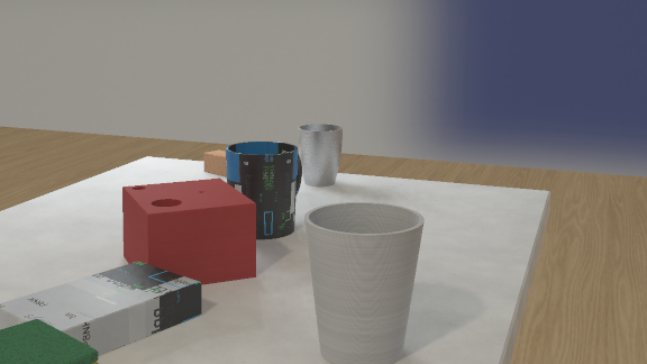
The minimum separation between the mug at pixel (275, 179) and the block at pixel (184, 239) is 2.6cm.
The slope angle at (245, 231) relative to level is 90°.
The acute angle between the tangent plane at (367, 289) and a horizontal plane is 83°.
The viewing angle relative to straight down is 77°.
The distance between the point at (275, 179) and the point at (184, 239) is 15.0cm.
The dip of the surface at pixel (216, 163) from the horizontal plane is 90°.
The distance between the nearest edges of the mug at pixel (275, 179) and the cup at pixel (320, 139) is 11.3cm.
